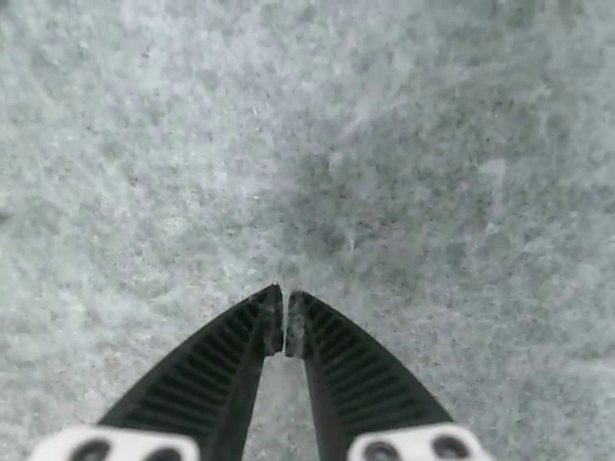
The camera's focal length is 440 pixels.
**The spot at (98,306) and the spot at (573,21): distance? Use metres.**
0.156

**Looking at this photo, what's the depth of the spot at (163,49)? Use metres.**
0.119

**Can you tell me whether the spot at (421,266) or the spot at (450,444) is closer to the camera?**
spot at (450,444)

**Checking: how far is the spot at (416,275) from the spot at (342,91)? Use metres.**
0.057

**Does the gap between the lens and the spot at (98,306) exceed 0.3 meters?**
no

**So how far away from us is the spot at (342,91) in this picture? Use metres.**
0.119

**Say the depth of the spot at (573,21). Use metres.**
0.112

**how far away is the spot at (416,275) from the camera in this shot
Use metres.**
0.130

